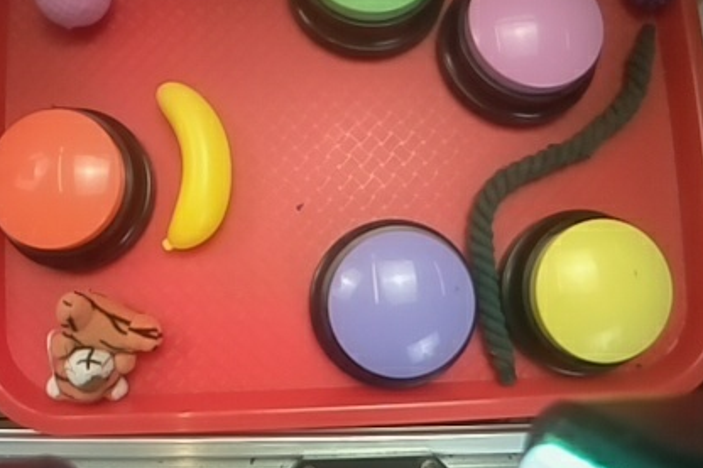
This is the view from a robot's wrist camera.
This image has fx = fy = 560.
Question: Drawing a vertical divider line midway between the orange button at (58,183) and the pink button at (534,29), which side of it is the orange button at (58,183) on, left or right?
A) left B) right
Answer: A)

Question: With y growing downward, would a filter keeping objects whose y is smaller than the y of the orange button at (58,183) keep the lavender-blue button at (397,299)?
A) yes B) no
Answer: B)

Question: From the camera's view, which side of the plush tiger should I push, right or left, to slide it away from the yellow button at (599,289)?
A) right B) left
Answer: A)

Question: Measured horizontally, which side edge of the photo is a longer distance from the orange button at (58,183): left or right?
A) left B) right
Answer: B)

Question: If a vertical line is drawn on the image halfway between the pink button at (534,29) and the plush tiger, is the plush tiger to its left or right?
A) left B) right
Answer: A)

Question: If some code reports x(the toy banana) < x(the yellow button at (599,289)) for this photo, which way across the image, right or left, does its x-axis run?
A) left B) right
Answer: B)

